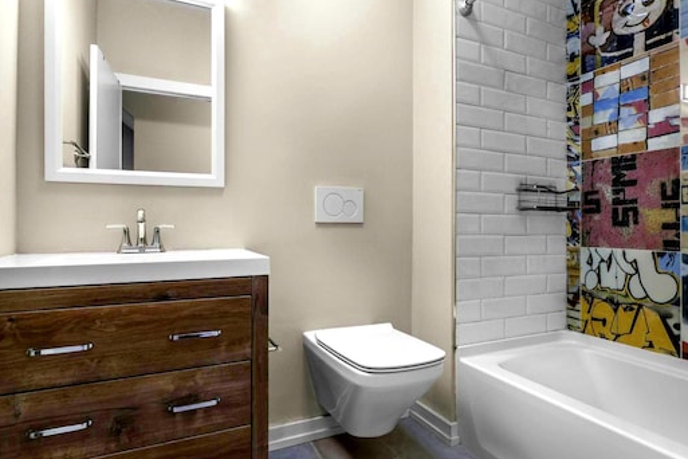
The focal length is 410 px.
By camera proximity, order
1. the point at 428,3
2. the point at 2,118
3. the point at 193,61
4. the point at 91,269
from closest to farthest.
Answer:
1. the point at 91,269
2. the point at 2,118
3. the point at 193,61
4. the point at 428,3

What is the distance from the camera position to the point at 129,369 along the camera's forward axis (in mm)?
1199

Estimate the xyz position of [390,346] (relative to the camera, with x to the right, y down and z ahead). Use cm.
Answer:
(19, 46, 163)

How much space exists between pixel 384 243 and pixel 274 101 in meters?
0.85

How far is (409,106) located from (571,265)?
1199 mm

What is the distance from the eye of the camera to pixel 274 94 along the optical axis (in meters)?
1.85

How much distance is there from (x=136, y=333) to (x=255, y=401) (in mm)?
427

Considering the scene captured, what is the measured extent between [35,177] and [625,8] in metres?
2.58

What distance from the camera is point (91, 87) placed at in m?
1.59

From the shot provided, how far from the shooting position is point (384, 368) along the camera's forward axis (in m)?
1.40

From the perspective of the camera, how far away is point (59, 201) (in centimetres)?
155

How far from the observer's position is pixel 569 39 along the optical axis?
2.15 meters

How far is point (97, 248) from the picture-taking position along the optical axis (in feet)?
5.24

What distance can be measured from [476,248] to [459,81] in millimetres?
774

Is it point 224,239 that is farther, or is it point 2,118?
point 224,239

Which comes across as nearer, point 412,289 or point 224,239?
point 224,239

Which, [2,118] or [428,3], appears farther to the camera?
[428,3]

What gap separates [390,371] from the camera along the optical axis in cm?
140

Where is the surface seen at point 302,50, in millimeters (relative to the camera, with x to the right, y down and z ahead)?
(-188, -821, 1903)

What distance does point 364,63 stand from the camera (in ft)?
6.65

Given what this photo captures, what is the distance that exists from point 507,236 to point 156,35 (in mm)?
1782

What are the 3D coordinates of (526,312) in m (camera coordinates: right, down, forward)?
(0.92, 0.42, 2.06)

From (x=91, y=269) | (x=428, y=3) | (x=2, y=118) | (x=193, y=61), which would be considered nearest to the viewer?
(x=91, y=269)
